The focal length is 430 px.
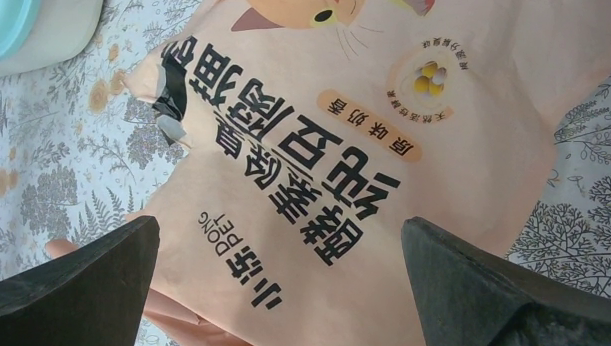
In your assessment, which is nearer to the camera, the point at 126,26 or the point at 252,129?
the point at 252,129

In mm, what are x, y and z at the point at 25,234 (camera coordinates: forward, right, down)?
(574, -387, 85)

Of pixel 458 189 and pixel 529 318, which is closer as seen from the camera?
pixel 529 318

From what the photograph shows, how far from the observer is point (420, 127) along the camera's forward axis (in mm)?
188

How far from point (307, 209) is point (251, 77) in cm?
6.9

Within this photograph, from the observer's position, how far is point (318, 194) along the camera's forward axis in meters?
0.20

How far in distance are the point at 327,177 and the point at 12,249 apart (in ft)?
1.98

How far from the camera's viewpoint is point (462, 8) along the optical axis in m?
0.19

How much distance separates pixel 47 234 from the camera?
0.54m

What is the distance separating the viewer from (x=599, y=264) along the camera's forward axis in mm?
227

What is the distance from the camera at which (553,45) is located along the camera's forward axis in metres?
0.19

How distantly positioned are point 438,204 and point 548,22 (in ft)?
0.31

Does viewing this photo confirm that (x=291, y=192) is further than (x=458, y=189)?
Yes

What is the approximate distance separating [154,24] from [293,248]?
0.35m

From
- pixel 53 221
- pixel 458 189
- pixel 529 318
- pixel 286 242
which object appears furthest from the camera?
pixel 53 221

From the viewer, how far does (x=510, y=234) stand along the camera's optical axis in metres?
0.17

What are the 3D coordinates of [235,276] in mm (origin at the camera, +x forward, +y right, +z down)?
(190, -31, 46)

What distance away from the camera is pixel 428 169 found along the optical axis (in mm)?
177

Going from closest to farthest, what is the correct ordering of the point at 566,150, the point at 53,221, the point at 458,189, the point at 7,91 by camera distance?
the point at 458,189 < the point at 566,150 < the point at 53,221 < the point at 7,91

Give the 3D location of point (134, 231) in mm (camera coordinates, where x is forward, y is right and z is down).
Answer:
(123, -50, 17)

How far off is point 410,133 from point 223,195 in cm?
9.6

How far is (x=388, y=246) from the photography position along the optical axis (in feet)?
0.57

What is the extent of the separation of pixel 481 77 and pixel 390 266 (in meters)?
0.09
